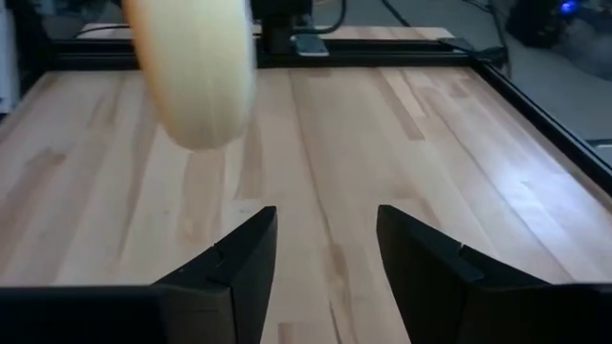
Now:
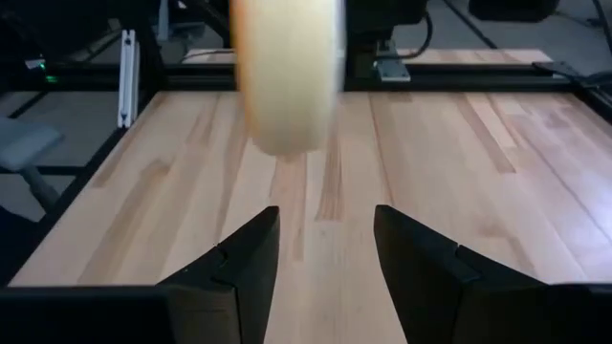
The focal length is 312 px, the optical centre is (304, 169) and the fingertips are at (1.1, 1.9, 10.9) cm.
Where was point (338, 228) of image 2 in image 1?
[258, 205]
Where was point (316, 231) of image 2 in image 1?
[234, 210]
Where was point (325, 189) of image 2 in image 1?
[244, 168]
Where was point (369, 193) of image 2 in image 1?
[290, 168]
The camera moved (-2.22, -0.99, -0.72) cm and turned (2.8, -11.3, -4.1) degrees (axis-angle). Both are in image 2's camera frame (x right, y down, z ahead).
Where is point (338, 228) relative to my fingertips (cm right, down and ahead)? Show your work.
Match in image 1: (258, 205)
Lens distortion: small
With the camera's turn undone = (258, 205) rotated by (-2.8, 11.3, 4.1) degrees = (317, 219)
Disparity in x = 317 − 338 = -21 px
Pixels from centre = 317 − 304 = 13 px
Depth = (focal length × move right − pixels from centre × move ahead) ÷ disparity = (312 × (-2.22) − 13 × (-0.72)) ÷ (-21) = (-692.64 − (-9.36)) ÷ (-21) = -683.28 ÷ (-21) = 32.5 cm
Right of the camera = (x − centre x) × depth ÷ focal length = (338 − 304) × 32.5 ÷ 312 = 3.5 cm
Down from the camera = (y − centre y) × depth ÷ focal length = (228 − 169) × 32.5 ÷ 312 = 6.1 cm
Offset = (right, down, depth) − fingertips = (3.5, 6.1, 32.5) − (1.1, 1.9, 10.9) = (2.4, 4.2, 21.6) cm
Between the fingers? no
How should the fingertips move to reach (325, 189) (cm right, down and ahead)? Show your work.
Match in image 1: (244, 168)
Lens distortion: small
With the camera's turn undone = (244, 168) rotated by (-2.8, 11.3, 4.1) degrees = (306, 181)
Disparity in x = 306 − 325 = -19 px
Pixels from centre = 306 − 304 = 2 px
Depth = (focal length × move right − pixels from centre × move ahead) ÷ disparity = (312 × (-2.22) − 2 × (-0.72)) ÷ (-19) = (-692.64 − (-1.44)) ÷ (-19) = -691.2 ÷ (-19) = 36.4 cm
Right of the camera = (x − centre x) × depth ÷ focal length = (325 − 304) × 36.4 ÷ 312 = 2.4 cm
Down from the camera = (y − centre y) × depth ÷ focal length = (189 − 169) × 36.4 ÷ 312 = 2.3 cm
Offset = (right, down, depth) − fingertips = (2.4, 2.3, 36.4) − (1.1, 1.9, 10.9) = (1.3, 0.4, 25.5) cm
Between the fingers? no
